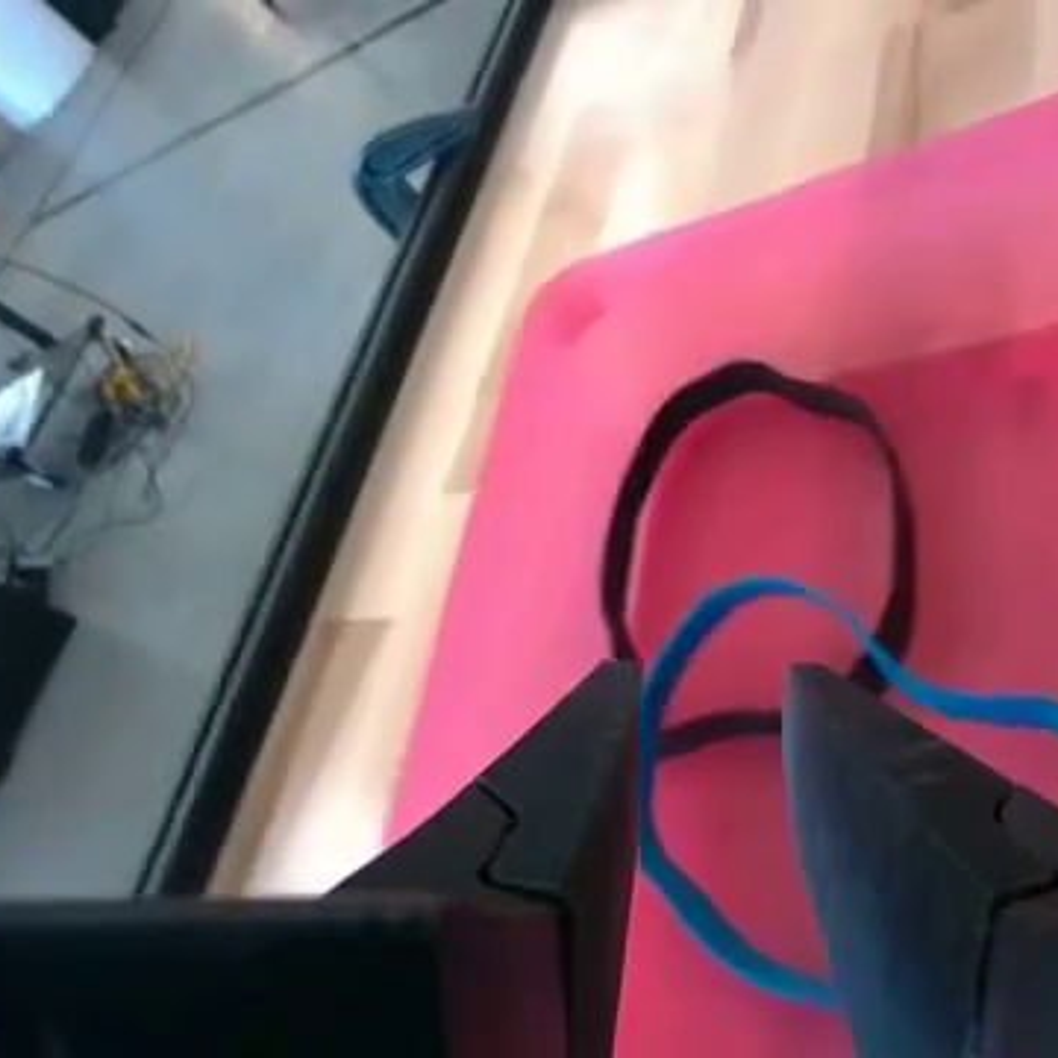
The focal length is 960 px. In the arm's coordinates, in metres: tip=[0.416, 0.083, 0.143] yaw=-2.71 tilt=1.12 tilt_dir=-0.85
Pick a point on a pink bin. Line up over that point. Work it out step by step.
Pink bin: at (1006, 277)
Where the gripper would land: (995, 982)
Offset right in the picture ≈ 0.052 m
Offset up in the picture ≈ 0.169 m
Picture right, in the arm's axes = (cos(yaw), sin(yaw)) = (cos(-2.71), sin(-2.71)) = (-0.908, -0.418)
Picture up, in the arm's axes = (-sin(yaw), cos(yaw)) = (0.418, -0.908)
Move = offset right · picture right + offset up · picture up = 0.052 · (-0.908, -0.418) + 0.169 · (0.418, -0.908) = (0.023, -0.175) m
New position = tip + move = (0.416, 0.083) + (0.023, -0.175) = (0.439, -0.092) m
Length of the move = √(0.023² + (-0.175)²) = 0.177 m
Lined up before the move (within 0.02 m)? 0.177 ≥ 0.02, so no
